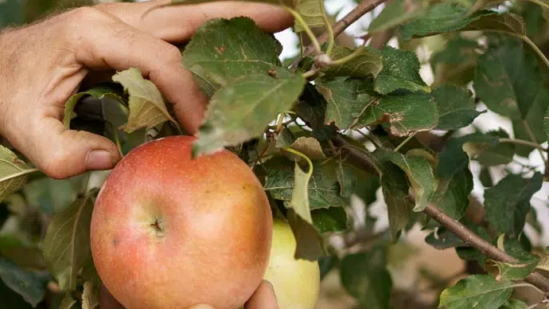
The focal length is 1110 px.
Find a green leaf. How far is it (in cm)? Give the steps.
Location: (460, 21)
Endpoints: (401, 26), (523, 21)
Apparent size = √((523 - 401)² + (26 - 21)²) = 122 px
Real size ≈ 5.7 cm
Depth = focal length × real size / apparent size = 1110 × 5.7 / 122 = 51.9 cm
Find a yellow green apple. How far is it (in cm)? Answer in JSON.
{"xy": [286, 287], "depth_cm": 54.1}
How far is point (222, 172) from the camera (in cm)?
47.7
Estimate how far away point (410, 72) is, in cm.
48.4
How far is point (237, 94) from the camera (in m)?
0.419
